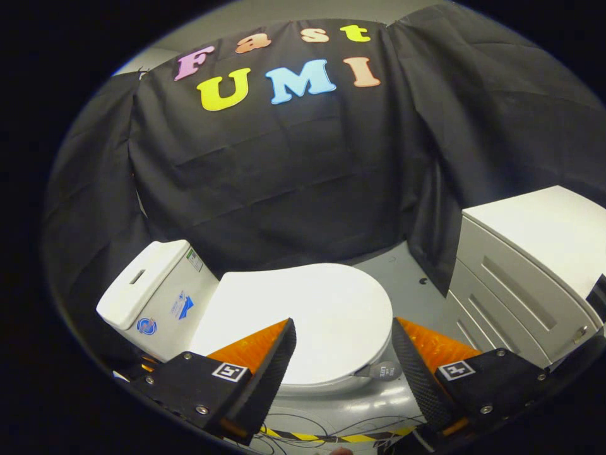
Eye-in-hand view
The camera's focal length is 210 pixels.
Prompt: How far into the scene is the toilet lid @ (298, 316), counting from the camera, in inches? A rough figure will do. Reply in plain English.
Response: The toilet lid @ (298, 316) appears at a camera distance of 15 in.

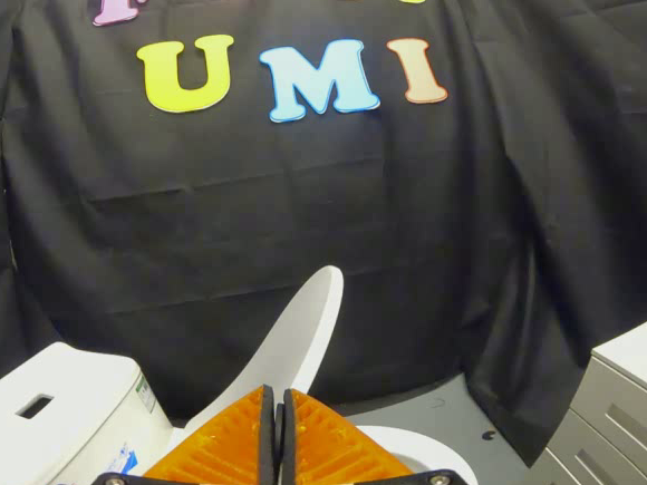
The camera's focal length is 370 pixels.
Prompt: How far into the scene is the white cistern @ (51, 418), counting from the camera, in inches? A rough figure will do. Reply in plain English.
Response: The white cistern @ (51, 418) appears at a camera distance of 11 in.

